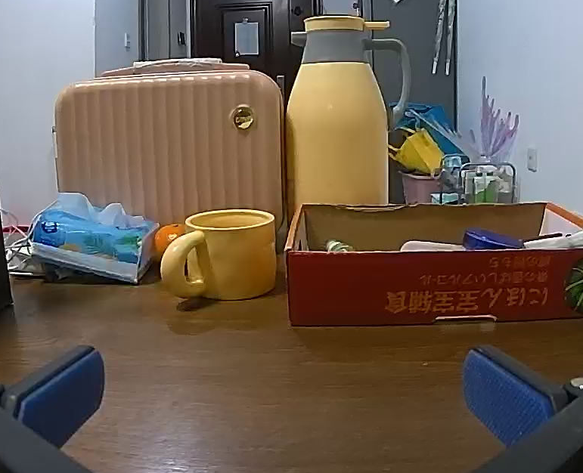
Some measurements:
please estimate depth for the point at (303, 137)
28.2 inches

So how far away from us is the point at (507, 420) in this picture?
4.5 inches

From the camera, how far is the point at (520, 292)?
19.0 inches

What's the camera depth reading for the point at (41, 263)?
24.6 inches

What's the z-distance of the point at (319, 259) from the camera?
19.1 inches

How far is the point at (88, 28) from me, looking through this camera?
106.0 inches

